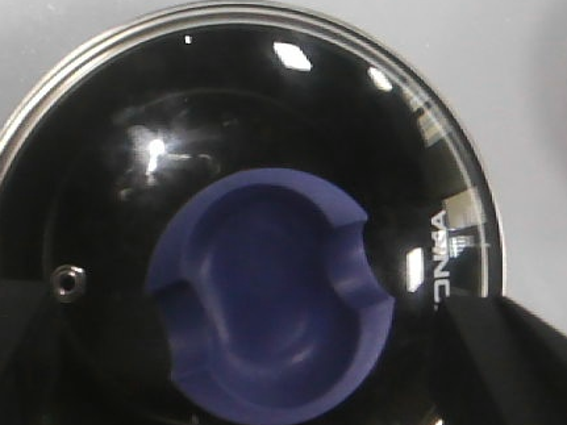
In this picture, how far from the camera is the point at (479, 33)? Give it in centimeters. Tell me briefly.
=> From the viewpoint of this photo, the point at (479, 33) is 31.6 cm away.
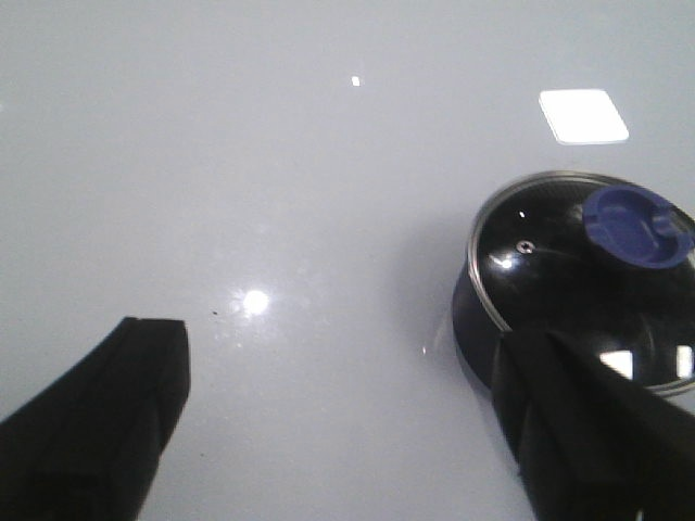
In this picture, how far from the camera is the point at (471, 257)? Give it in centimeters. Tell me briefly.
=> From the viewpoint of this photo, the point at (471, 257) is 34.3 cm away.
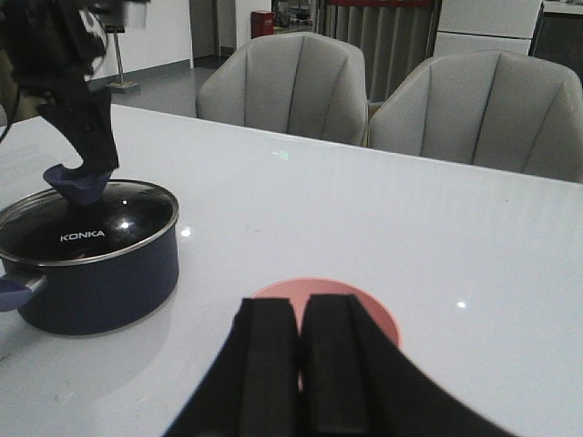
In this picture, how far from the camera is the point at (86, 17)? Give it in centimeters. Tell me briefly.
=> From the viewpoint of this photo, the point at (86, 17) is 35.1 cm away.
